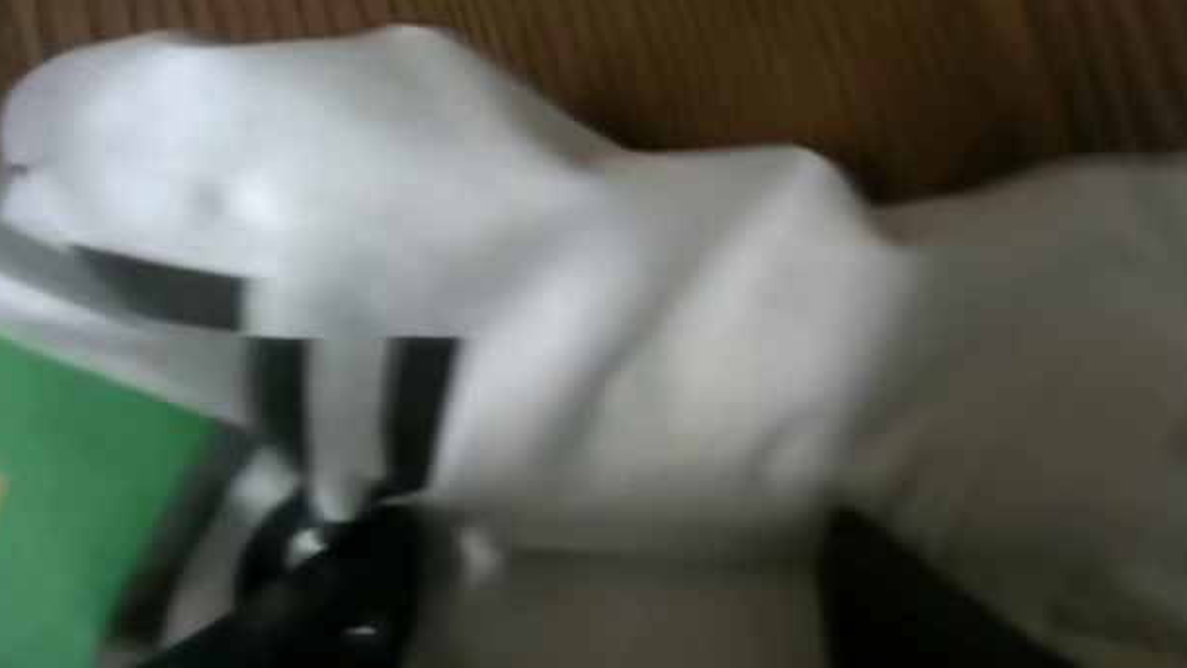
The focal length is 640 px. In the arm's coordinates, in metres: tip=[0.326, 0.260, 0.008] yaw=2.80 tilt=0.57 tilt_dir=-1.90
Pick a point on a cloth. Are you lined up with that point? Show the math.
Cloth: pixel (758, 348)
Spot straight below the gripper: (605, 533)
Gap right in the picture: about 0.024 m
Gap up in the picture: about 0.030 m
Picture right, in the arm's axes = (cos(yaw), sin(yaw)) = (cos(2.80), sin(2.80)) = (-0.942, 0.335)
Picture up, in the arm's axes = (-sin(yaw), cos(yaw)) = (-0.335, -0.942)
Move = gap right * picture right + gap up * picture up = 0.024 * (-0.942, 0.335) + 0.030 * (-0.335, -0.942) = (-0.033, -0.020) m
Target = tip + move = (0.326, 0.260) + (-0.033, -0.020) = (0.293, 0.240) m
Distance to move = sqrt((-0.033)^2 + (-0.020)^2) = 0.039 m
Lined up (within 0.02 m)? 0.039 >= 0.02, so no
